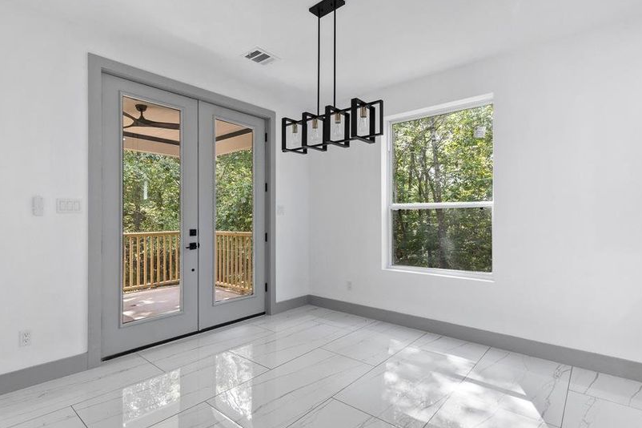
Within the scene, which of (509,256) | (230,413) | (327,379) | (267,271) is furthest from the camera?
(267,271)

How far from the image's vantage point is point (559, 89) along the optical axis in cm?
316

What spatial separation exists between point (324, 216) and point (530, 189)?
2416mm

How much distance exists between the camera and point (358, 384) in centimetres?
261

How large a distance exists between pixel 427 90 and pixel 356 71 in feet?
2.66

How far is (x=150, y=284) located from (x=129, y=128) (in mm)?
1448

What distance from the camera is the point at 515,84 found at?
3384 mm

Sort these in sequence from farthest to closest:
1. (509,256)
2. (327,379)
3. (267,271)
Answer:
(267,271), (509,256), (327,379)

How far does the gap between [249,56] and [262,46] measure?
0.78ft

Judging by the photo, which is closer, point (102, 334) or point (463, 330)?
point (102, 334)

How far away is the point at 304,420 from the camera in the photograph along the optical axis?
2.13 metres

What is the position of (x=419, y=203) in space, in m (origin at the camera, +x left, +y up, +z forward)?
(-1.12, 0.11, 4.10)

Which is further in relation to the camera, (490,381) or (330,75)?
(330,75)

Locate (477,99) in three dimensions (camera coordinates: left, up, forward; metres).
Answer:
(-1.56, 1.14, 3.65)

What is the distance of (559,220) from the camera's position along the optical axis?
10.3 ft

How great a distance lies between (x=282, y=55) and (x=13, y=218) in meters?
2.54

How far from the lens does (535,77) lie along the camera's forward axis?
3.27 m

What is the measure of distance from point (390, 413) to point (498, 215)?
2162 mm

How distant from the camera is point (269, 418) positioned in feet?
7.00

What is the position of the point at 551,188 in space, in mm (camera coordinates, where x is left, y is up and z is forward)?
(-2004, 217, 3181)

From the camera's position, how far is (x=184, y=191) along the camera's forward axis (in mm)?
3541

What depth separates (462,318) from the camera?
11.9 ft
